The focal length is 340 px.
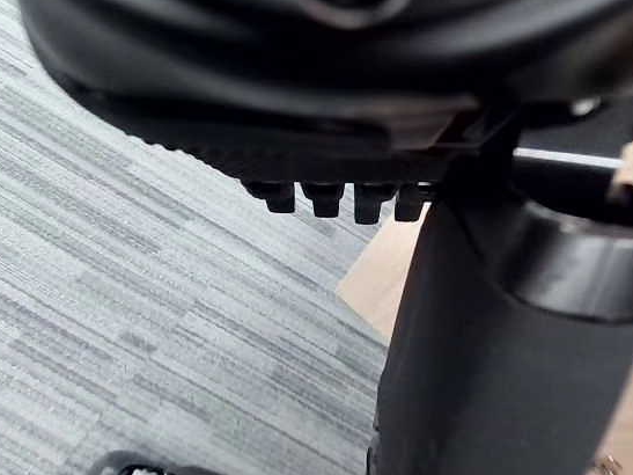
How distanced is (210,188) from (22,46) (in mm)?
439

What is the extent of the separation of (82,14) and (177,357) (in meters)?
0.52

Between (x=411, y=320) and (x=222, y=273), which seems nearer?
(x=411, y=320)

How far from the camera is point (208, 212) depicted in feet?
2.04

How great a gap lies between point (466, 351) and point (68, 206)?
0.65 meters

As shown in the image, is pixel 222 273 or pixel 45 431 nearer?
pixel 45 431

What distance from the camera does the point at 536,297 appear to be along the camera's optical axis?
0.04m

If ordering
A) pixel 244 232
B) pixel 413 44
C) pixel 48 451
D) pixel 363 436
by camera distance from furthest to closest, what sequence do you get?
1. pixel 244 232
2. pixel 363 436
3. pixel 48 451
4. pixel 413 44

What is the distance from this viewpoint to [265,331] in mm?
542

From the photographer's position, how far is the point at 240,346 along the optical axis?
1.711ft

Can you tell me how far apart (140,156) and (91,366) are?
355 mm

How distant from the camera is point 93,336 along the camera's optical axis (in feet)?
1.58

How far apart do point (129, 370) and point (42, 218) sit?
263 mm

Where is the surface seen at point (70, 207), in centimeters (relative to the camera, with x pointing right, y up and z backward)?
(-37.1, 4.3, -56.2)

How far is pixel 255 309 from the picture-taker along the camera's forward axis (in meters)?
0.56

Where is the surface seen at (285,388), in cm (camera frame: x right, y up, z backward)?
(-4.6, -22.4, -50.6)

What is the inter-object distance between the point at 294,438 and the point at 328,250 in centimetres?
31.5

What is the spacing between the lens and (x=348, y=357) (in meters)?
0.56

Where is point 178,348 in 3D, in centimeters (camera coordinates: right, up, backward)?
(-19.2, -15.6, -49.9)

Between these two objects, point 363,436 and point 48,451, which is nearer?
point 48,451

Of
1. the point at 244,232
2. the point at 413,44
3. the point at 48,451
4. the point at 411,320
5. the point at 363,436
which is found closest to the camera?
the point at 413,44

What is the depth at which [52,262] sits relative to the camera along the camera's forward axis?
515 millimetres

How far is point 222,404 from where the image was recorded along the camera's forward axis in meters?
0.48
